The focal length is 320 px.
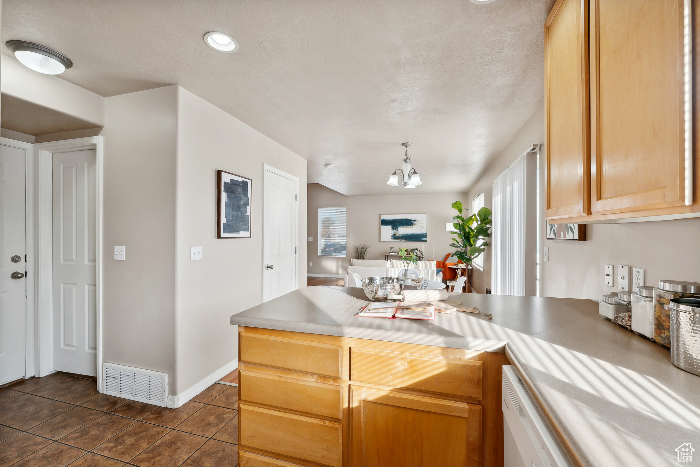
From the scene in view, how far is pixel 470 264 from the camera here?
609 centimetres

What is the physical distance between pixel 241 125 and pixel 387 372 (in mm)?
2695

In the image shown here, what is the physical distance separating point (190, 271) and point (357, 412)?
68.3 inches

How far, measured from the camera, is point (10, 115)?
234 centimetres

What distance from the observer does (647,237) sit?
1.38m

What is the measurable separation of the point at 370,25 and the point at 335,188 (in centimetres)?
589

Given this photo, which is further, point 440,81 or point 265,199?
point 265,199

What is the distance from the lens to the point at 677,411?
71 cm

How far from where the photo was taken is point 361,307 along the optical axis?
1.63 metres

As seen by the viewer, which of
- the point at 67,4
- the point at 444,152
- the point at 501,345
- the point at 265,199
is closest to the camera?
the point at 501,345

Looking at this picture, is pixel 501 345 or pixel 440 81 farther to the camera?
pixel 440 81

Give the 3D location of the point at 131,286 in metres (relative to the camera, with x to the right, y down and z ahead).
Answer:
(-1.67, 0.41, 2.47)

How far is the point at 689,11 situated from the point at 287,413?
5.99 ft

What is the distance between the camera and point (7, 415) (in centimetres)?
222

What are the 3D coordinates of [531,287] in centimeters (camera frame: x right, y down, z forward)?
(165, 50, 292)

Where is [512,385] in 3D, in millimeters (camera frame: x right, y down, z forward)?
(498, 467, 988)

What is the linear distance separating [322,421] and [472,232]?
4.49 m

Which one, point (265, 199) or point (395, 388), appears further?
point (265, 199)

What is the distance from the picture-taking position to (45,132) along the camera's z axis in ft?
8.96

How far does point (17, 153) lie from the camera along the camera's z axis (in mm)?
2707

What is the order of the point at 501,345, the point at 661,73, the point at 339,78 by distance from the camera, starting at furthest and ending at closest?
the point at 339,78
the point at 501,345
the point at 661,73

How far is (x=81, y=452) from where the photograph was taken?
1874mm

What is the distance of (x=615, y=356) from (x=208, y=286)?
258cm
